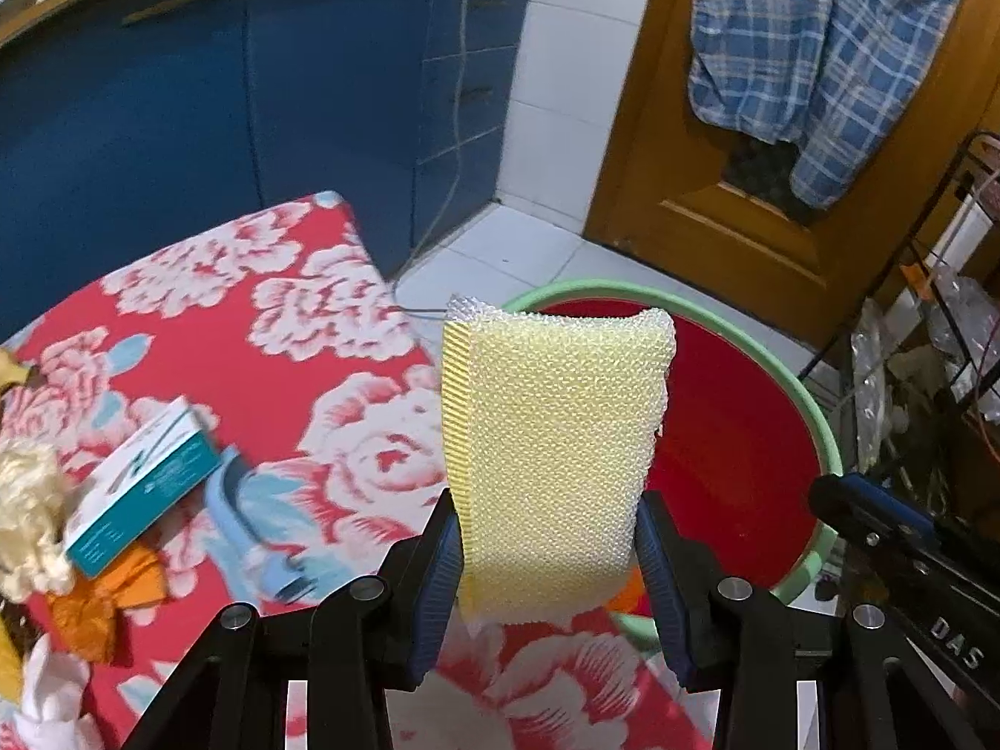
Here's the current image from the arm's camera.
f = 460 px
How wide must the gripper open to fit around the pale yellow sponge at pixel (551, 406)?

0.048 m

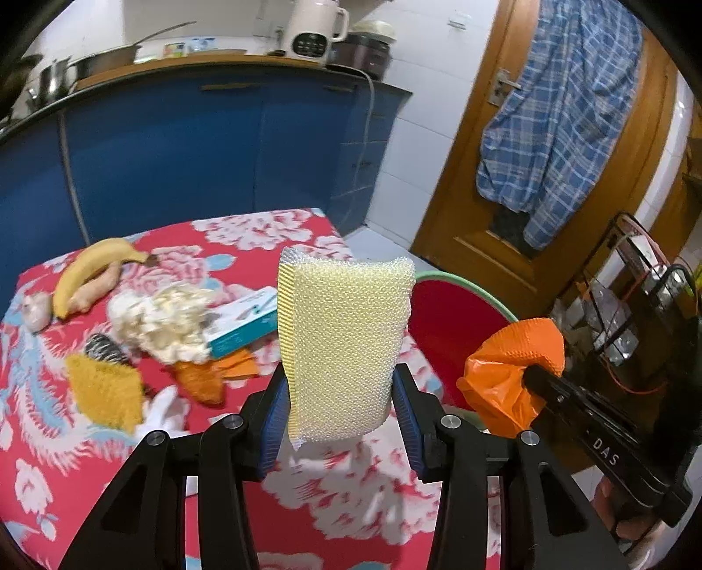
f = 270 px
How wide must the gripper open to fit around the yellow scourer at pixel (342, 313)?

0.048 m

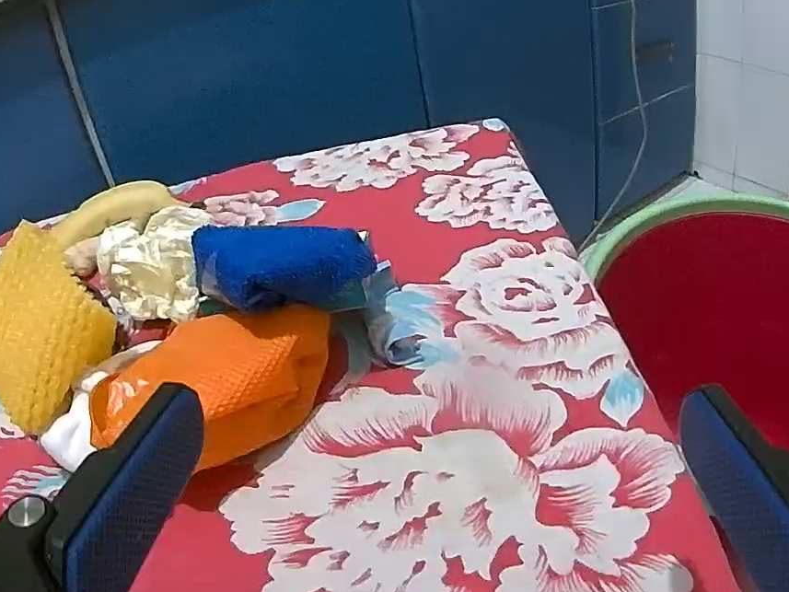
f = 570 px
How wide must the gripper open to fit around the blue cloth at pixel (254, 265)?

0.034 m

